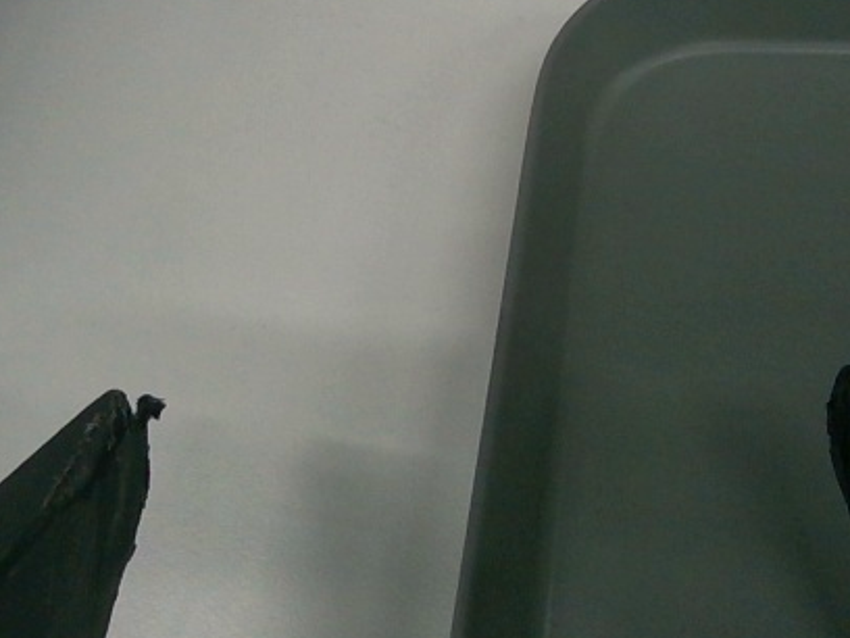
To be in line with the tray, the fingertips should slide 5.9 centimeters right.
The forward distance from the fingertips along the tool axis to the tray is 5.5 centimeters.
